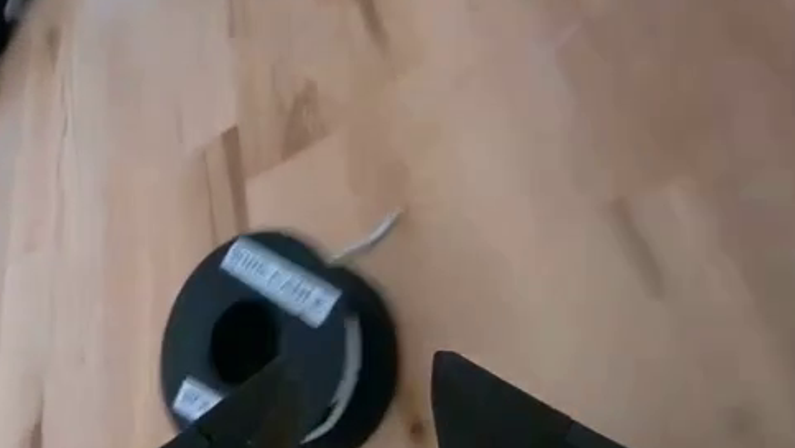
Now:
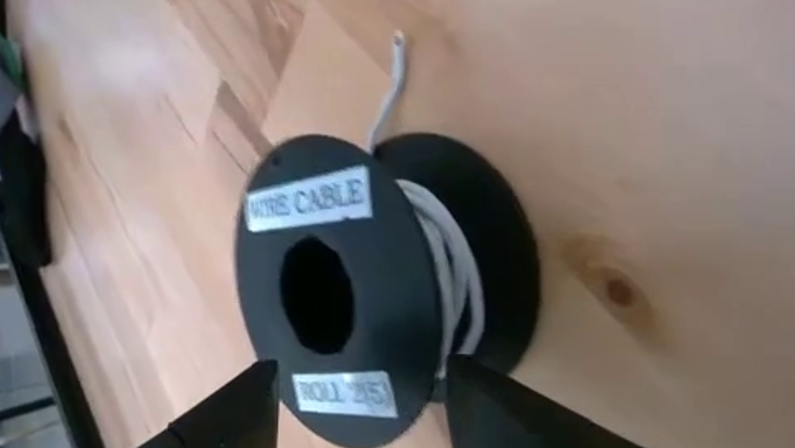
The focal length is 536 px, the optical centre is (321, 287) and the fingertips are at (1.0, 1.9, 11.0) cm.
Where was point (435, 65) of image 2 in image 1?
[395, 240]
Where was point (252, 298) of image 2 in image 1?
[185, 314]
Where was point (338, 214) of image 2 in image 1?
[296, 307]
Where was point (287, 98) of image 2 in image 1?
[279, 177]
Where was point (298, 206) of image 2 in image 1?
[271, 281]
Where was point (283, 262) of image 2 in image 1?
[230, 306]
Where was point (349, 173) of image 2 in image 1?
[325, 289]
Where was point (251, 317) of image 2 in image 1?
[174, 325]
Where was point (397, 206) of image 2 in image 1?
[336, 331]
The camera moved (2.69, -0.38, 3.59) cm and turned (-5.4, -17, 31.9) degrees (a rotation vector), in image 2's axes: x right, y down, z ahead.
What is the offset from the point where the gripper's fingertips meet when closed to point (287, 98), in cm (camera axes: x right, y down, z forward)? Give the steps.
In image 1: (279, 177)
Lens distortion: small
Corrected for the turn = (279, 177) rotated by (5.4, 17, -31.9) degrees = (364, 121)
Shift in x = 364 - 287 = 77 px
Pixels from centre = 364 - 321 = 43 px
Depth = (focal length * move right - pixels from centre * move ahead) / shift = (536 * 2.69 - 43 * 3.59) / 77 = (1441.84 - 154.37) / 77 = 1287.47 / 77 = 16.7 cm
Right of the camera = (x - centre x) * depth / focal length = (287 - 321) * 16.7 / 536 = -1.1 cm
Down from the camera = (y - centre y) * depth / focal length = (98 - 287) * 16.7 / 536 = -5.9 cm
Offset = (right, down, depth) - fingertips = (-1.1, -5.9, 16.7) - (1.0, 1.9, 11.0) = (-2.1, -7.8, 5.7) cm
If I closed now, would that point be between the fingertips? no
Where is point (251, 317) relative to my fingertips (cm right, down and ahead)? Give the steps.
In image 1: (174, 325)
Lens distortion: small
Corrected for the turn = (174, 325) rotated by (5.4, 17, -31.9) degrees = (356, 303)
Shift in x = 356 - 251 = 105 px
Pixels from centre = 356 - 321 = 35 px
Depth = (focal length * move right - pixels from centre * move ahead) / shift = (536 * 2.69 - 35 * 3.59) / 105 = (1441.84 - 125.65) / 105 = 1316.19 / 105 = 12.5 cm
Right of the camera = (x - centre x) * depth / focal length = (251 - 321) * 12.5 / 536 = -1.6 cm
Down from the camera = (y - centre y) * depth / focal length = (317 - 287) * 12.5 / 536 = 0.7 cm
Offset = (right, down, depth) - fingertips = (-1.6, 0.7, 12.5) - (1.0, 1.9, 11.0) = (-2.6, -1.2, 1.5) cm
If I closed now, would that point be between the fingertips? no
